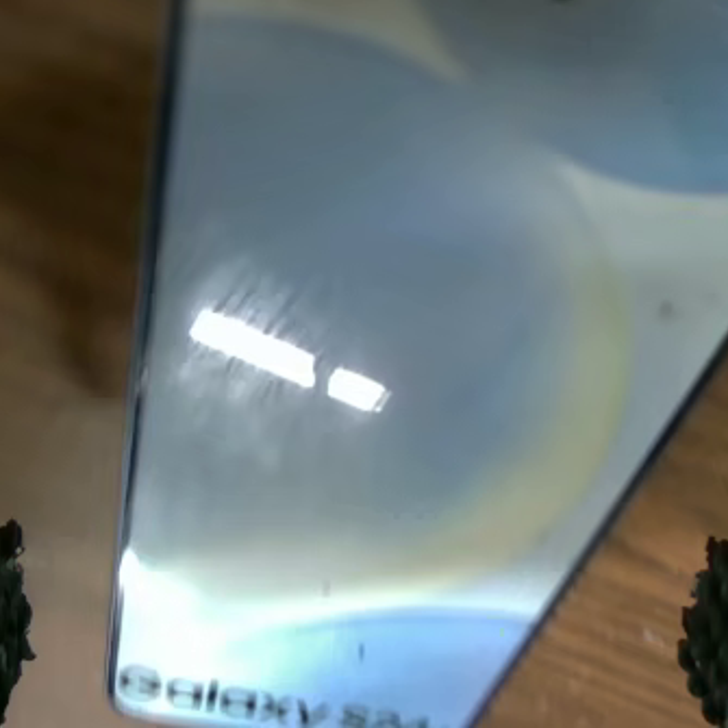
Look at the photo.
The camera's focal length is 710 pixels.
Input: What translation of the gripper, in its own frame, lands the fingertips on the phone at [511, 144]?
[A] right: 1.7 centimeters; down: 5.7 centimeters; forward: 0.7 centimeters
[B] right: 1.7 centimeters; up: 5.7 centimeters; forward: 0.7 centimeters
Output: B
